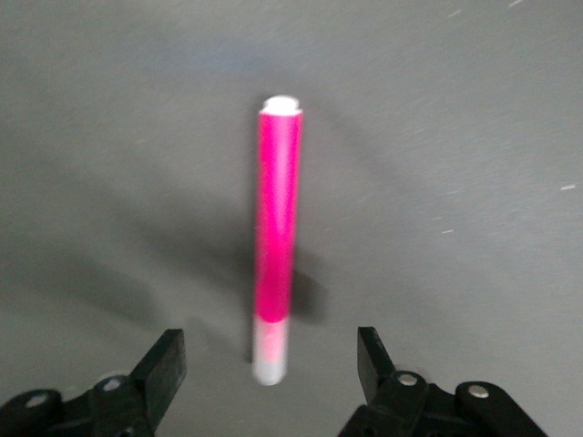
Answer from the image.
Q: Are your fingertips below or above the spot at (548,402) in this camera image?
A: above
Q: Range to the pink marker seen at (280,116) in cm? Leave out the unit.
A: 13.2
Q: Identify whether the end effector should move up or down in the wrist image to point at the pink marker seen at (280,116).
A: up
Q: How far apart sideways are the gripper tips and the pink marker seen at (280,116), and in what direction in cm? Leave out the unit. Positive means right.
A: 0.5
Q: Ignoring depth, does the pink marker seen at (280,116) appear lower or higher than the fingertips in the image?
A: higher
